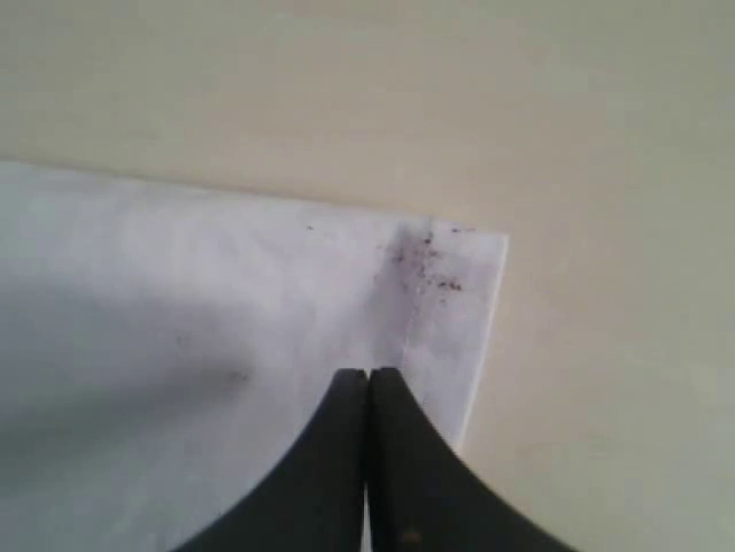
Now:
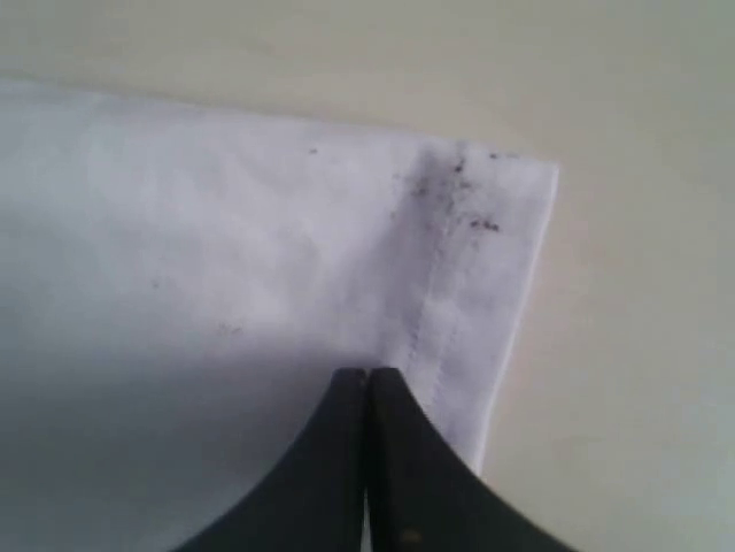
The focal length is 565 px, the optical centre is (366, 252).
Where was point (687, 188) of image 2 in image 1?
[616, 232]
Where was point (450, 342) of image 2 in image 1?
[425, 365]
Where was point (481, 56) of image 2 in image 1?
[444, 130]
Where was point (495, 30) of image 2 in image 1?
[454, 108]
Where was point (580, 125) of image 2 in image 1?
[526, 184]
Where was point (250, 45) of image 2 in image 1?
[254, 125]
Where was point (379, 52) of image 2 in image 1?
[360, 128]
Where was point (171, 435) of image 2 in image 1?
[192, 452]
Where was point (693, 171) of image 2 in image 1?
[620, 219]
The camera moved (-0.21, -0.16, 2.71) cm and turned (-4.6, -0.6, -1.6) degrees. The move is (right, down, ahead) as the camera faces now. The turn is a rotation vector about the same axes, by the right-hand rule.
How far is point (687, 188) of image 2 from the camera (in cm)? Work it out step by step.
In image 1: (616, 232)
Lens distortion: small
Without the rotation = (616, 232) rotated by (4.6, 0.6, 1.6) degrees = (626, 193)
Parallax in x = 626 - 687 = -61 px
Pixels from centre = 626 - 366 = 260 px
Depth = (focal length * move right - pixels from centre * move ahead) / parallax = (565 * (-0.21) - 260 * 2.71) / (-61) = (-118.65 - 704.6) / (-61) = -823.25 / (-61) = 13.5 cm
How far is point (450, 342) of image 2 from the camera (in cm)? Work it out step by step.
In image 1: (425, 365)
Lens distortion: small
Without the rotation = (425, 365) rotated by (4.6, 0.6, 1.6) degrees = (428, 320)
Parallax in x = 428 - 450 = -22 px
Pixels from centre = 428 - 366 = 62 px
Depth = (focal length * move right - pixels from centre * move ahead) / parallax = (565 * (-0.21) - 62 * 2.71) / (-22) = (-118.65 - 168.02) / (-22) = -286.67 / (-22) = 13.0 cm
